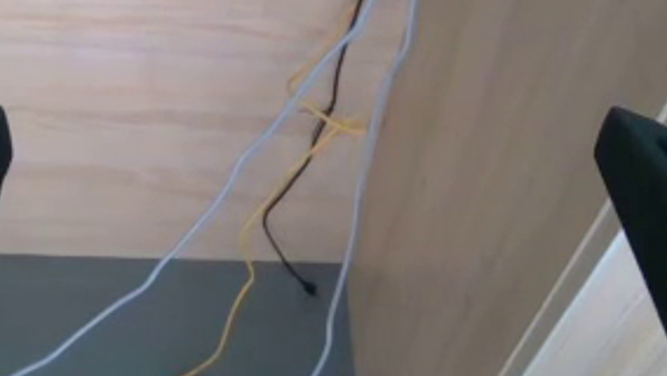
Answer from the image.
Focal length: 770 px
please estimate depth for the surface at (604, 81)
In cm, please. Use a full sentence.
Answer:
The distance from the camera to the surface at (604, 81) is 50.0 cm.
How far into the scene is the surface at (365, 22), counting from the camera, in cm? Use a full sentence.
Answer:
The surface at (365, 22) appears at a camera distance of 94.6 cm.
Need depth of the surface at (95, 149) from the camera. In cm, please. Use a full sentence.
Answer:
From the viewpoint of this photo, the surface at (95, 149) is 109.3 cm away.
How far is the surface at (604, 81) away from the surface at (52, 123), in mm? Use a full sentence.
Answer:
The surface at (604, 81) and the surface at (52, 123) sit about 771 mm from each other.
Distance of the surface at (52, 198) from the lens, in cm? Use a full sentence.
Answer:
The depth of the surface at (52, 198) is 116.3 cm.
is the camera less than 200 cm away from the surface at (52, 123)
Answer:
Yes
